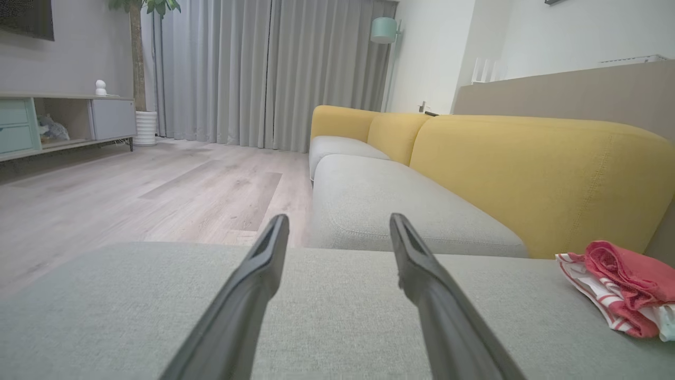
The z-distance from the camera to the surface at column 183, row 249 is 0.395 meters.
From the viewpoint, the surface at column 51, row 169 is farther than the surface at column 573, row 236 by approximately 1.002 meters.
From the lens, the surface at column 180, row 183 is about 1.728 meters away.
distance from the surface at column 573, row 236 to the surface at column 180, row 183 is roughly 2.003 meters
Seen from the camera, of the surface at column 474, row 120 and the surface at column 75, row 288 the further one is the surface at column 474, row 120.
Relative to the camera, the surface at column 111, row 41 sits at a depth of 2.370 meters.
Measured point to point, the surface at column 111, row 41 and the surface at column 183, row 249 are 3.215 meters apart.
